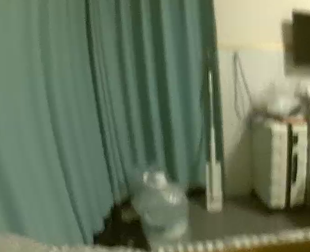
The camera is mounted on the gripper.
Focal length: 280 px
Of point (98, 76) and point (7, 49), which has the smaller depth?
Point (7, 49).
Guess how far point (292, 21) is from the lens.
6 feet.
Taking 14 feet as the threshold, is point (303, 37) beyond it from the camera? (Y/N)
N.
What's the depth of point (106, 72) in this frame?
7 feet.
